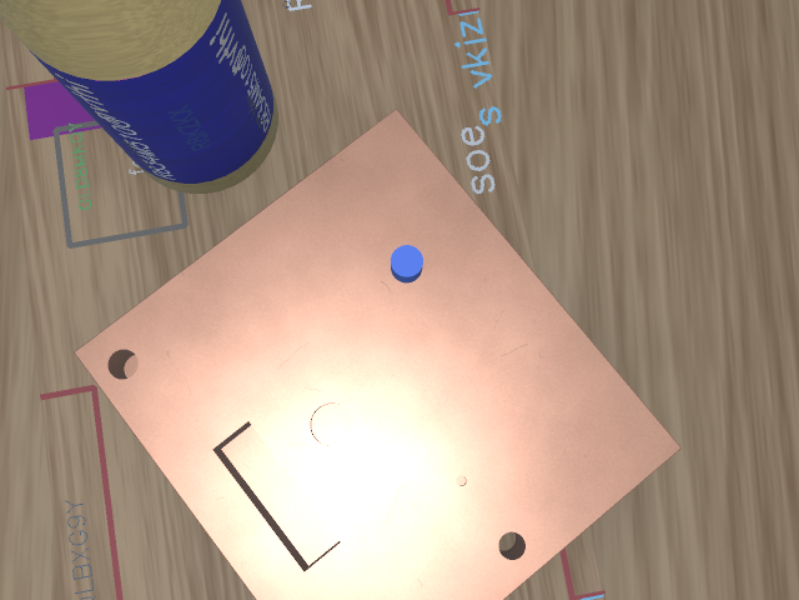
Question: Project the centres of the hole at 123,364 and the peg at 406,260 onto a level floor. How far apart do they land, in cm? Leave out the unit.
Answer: 11.6

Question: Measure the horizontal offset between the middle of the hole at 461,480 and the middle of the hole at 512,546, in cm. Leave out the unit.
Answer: 3.0

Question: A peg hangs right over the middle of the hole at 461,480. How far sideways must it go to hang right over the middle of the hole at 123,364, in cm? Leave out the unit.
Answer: 13.8

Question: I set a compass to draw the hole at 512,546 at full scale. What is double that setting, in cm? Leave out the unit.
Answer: 1.0

